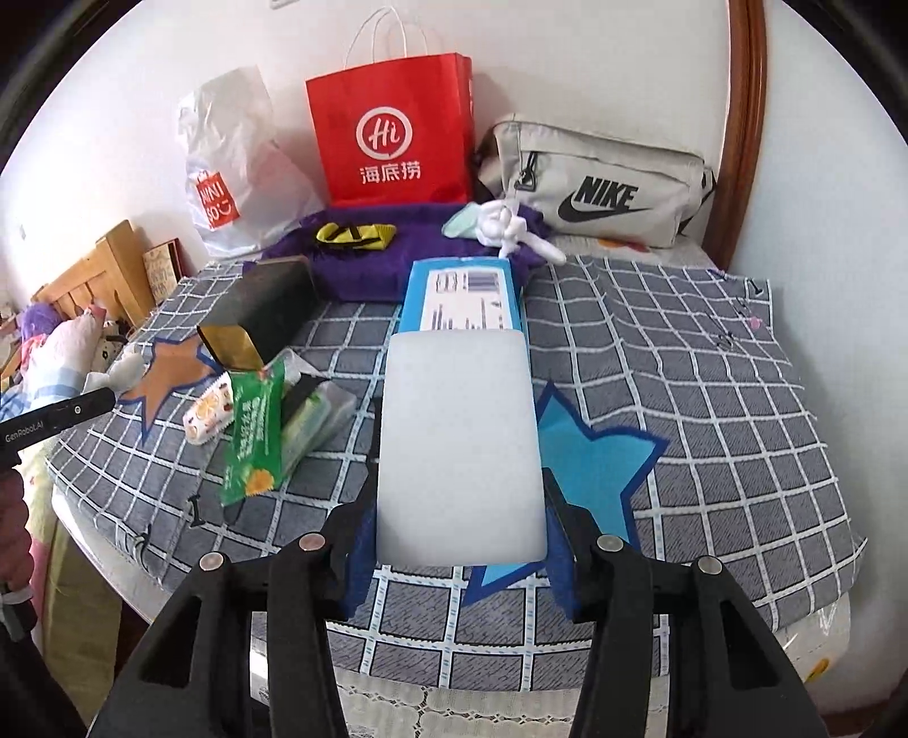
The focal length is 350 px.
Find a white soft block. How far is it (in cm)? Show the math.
Position in the image: (458, 462)
Opposite edges: (380, 448), (538, 448)
Apparent size = 538 - 380 = 158 px
Physical size ~ 4.9 cm
Depth = focal length * physical size / apparent size = 350 * 4.9 / 158 = 10.9 cm
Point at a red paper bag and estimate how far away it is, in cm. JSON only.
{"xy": [392, 124], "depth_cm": 38.8}
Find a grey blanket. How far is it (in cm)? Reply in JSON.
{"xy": [676, 355], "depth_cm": 28.5}
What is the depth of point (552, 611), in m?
0.160
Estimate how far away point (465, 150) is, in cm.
42.6
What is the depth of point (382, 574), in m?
0.183
